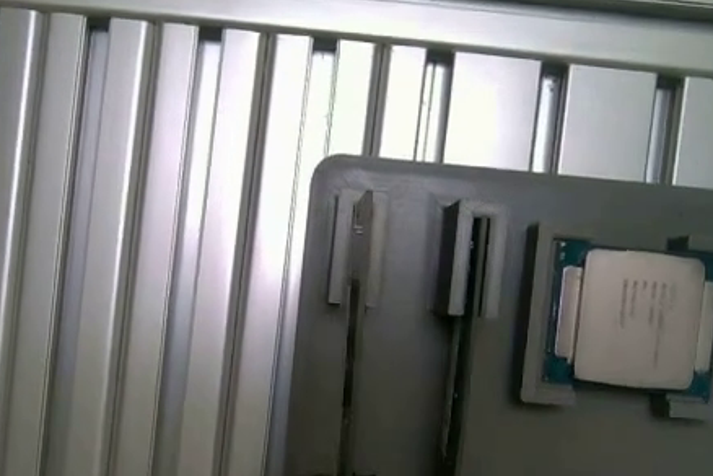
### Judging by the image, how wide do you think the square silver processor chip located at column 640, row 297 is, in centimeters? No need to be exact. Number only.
4

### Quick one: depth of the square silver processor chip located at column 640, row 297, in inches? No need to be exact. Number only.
8

